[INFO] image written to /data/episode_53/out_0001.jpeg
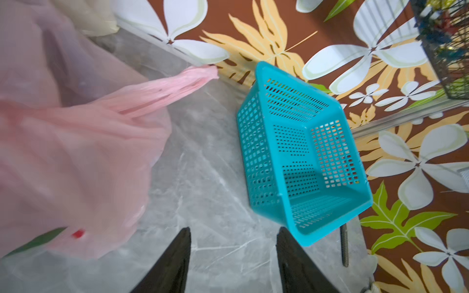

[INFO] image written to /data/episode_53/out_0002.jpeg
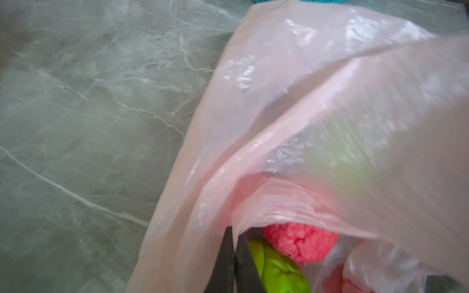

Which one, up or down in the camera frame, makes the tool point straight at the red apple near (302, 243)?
Camera frame says down.
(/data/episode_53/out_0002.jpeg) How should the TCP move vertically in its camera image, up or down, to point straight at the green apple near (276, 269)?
Down from the camera's view.
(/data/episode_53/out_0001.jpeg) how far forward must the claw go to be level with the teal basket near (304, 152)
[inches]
13.7 in from the fingertips.
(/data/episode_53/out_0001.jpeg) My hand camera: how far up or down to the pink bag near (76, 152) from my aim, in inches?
Go 1.5 in up.
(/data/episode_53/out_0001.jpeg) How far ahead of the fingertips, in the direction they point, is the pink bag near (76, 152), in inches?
About 1.1 in, forward only.
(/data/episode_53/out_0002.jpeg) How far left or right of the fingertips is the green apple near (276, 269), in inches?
My estimate is 1.4 in to the right.
